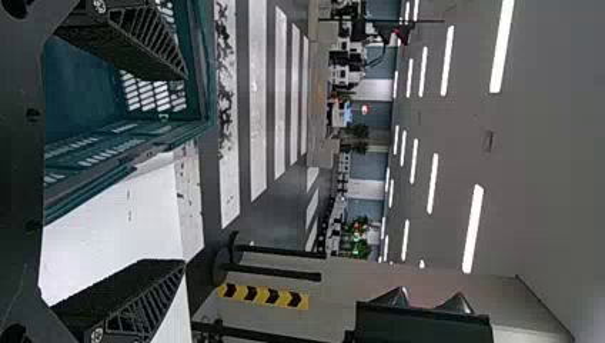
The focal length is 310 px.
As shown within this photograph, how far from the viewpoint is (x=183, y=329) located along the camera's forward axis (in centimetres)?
72.1

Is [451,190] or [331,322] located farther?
[451,190]

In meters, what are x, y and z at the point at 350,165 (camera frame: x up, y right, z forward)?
(0.194, 1.873, 12.222)

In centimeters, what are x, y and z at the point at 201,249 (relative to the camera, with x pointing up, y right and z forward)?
(-60.7, -77.1, 236.1)

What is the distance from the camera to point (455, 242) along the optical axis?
469.2cm

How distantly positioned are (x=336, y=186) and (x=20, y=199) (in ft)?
40.407

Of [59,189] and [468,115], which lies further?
[468,115]

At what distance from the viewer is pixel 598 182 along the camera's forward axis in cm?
203.6

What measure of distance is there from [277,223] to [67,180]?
14.264ft

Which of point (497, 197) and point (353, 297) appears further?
point (497, 197)

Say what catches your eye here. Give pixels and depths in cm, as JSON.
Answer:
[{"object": "crate", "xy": [203, 65], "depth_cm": 44.2}]

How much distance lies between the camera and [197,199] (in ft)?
7.372

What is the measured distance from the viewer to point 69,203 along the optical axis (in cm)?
23.9

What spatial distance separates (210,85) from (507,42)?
409.3 cm

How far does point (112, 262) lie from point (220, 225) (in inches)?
87.31

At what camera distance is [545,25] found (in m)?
2.779

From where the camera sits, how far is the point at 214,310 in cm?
262.9

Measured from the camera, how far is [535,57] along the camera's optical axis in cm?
289.2
